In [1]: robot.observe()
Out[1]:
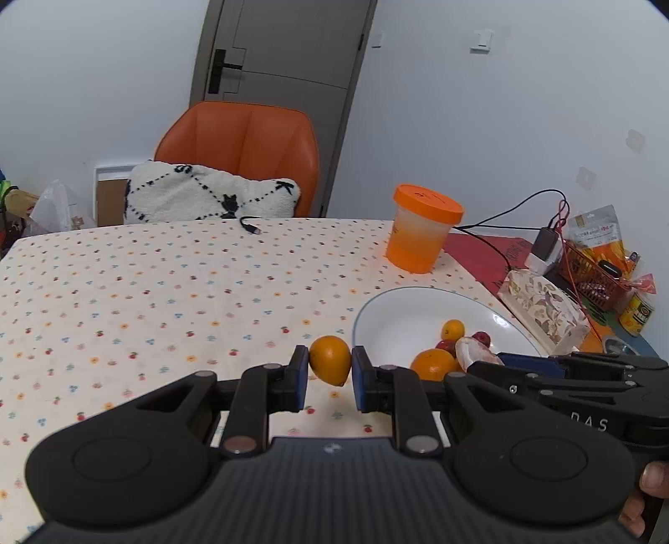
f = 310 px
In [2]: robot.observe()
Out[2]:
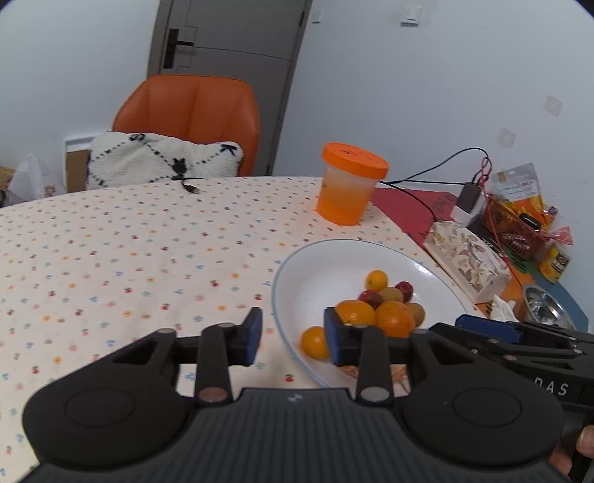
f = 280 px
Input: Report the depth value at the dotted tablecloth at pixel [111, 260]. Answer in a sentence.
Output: The estimated depth of the dotted tablecloth at pixel [111, 260] from the camera is 25.4cm.
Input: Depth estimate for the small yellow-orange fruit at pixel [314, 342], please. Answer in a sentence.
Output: From the look of it, the small yellow-orange fruit at pixel [314, 342] is 20.1cm from the camera.
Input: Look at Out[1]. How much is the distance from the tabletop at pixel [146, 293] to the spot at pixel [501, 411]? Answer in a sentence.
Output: The vector from the tabletop at pixel [146, 293] to the spot at pixel [501, 411] has a length of 31.6cm.
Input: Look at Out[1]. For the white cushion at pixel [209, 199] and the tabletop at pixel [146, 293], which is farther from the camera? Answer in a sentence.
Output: Of the white cushion at pixel [209, 199] and the tabletop at pixel [146, 293], the more distant from the viewpoint is the white cushion.
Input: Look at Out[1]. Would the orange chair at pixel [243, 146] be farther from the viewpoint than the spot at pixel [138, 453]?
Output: Yes.
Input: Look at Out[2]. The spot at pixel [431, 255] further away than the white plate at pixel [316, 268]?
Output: Yes.
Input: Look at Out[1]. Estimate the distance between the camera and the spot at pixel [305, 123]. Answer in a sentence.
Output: From the lens, the spot at pixel [305, 123] is about 80.3cm away.
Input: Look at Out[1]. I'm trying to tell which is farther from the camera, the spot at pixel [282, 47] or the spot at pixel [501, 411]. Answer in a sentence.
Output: Of the pair the spot at pixel [282, 47] and the spot at pixel [501, 411], the one farther out is the spot at pixel [282, 47].
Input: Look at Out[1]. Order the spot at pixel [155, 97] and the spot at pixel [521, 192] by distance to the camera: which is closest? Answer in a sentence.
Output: Of the spot at pixel [155, 97] and the spot at pixel [521, 192], the camera is closer to the spot at pixel [521, 192].
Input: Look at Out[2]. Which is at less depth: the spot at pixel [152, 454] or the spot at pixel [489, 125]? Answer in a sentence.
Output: The spot at pixel [152, 454] and the spot at pixel [489, 125] differ in depth, and the closer of them is the spot at pixel [152, 454].
